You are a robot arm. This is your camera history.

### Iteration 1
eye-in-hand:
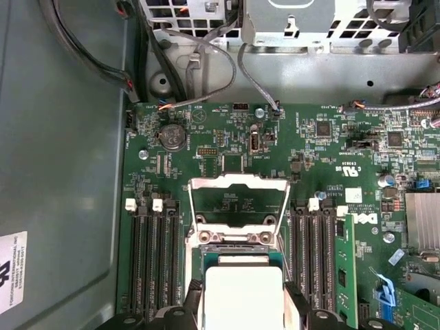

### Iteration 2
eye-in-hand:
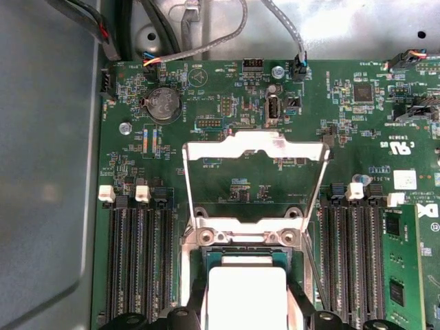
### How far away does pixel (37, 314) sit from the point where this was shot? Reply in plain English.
It's roughly 0.116 metres from the lens.

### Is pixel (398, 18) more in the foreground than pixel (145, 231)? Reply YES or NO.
NO

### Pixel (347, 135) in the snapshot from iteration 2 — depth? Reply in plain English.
Close to 0.164 metres.

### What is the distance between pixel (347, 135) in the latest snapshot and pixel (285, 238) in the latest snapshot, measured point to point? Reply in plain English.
The distance is about 0.072 metres.

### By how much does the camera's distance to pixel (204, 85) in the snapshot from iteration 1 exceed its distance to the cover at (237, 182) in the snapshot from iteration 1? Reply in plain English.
Pixel (204, 85) in the snapshot from iteration 1 is farther by 0.083 metres.

